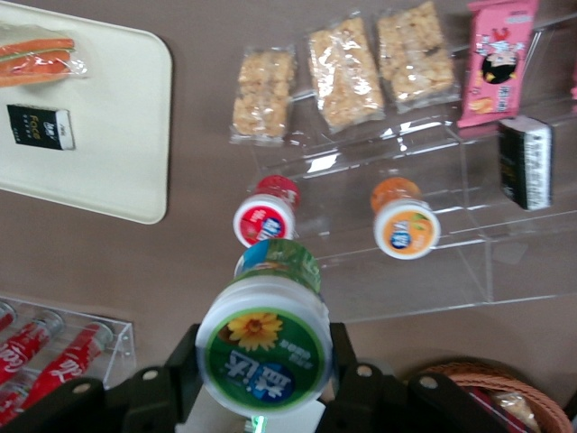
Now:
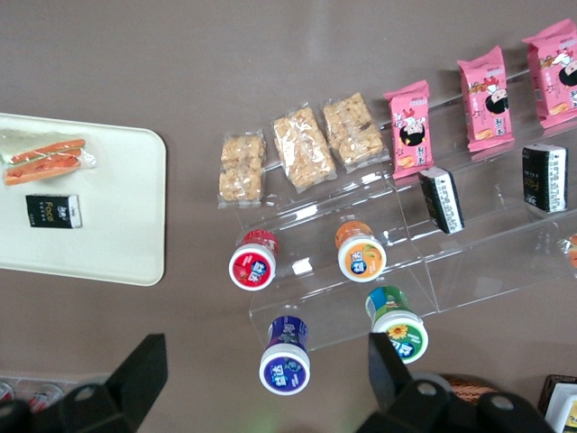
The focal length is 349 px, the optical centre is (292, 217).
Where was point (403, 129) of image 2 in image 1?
[487, 58]
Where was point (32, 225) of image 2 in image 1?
[16, 141]
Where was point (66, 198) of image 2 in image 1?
[53, 112]
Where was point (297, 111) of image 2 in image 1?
[343, 22]
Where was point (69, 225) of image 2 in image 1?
[59, 146]
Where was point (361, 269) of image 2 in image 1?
[402, 243]
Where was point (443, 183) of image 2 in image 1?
[537, 140]
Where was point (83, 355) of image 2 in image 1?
[81, 287]
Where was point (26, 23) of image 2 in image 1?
out of view
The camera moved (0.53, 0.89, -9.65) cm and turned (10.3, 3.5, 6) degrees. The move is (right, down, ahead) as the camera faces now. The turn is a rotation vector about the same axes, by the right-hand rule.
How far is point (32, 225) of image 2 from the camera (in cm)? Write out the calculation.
Match in image 1: (16, 141)
Lens distortion: small
Without the rotation = (16, 141) rotated by (-10.3, -3.5, -6) degrees = (-19, 234)
Disparity in x = -19 - 32 = -51 px
Pixels from centre = -19 - 292 = -311 px
Depth = (focal length · move right - pixels from centre · move ahead) / disparity = (349 · 0.53 - (-311) · (-9.65)) / (-51) = (184.97 - 3001.15) / (-51) = -2816.18 / (-51) = 55.2 cm
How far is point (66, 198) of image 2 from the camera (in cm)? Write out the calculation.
Match in image 1: (53, 112)
Lens distortion: small
Without the rotation = (53, 112) rotated by (-10.3, -3.5, -6) degrees = (22, 201)
Disparity in x = 22 - 66 = -44 px
Pixels from centre = 22 - 292 = -270 px
Depth = (focal length · move right - pixels from centre · move ahead) / disparity = (349 · 0.53 - (-270) · (-9.65)) / (-44) = (184.97 - 2605.5) / (-44) = -2420.53 / (-44) = 55.0 cm
